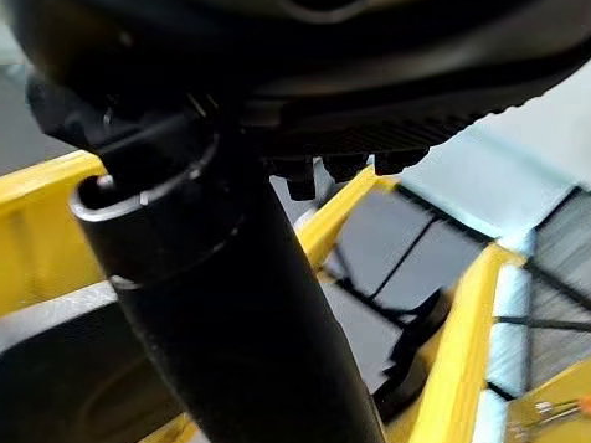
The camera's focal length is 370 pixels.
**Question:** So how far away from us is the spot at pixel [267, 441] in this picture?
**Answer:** 7.4 cm.

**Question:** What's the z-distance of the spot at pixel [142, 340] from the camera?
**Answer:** 7.2 cm.

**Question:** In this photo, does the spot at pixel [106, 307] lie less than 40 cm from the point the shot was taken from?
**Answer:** Yes.

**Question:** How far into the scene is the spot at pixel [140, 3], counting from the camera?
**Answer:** 4.5 cm.

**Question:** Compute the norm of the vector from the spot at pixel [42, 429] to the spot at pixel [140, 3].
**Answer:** 21.3 cm.

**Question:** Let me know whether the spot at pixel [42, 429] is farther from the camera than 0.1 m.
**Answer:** Yes.

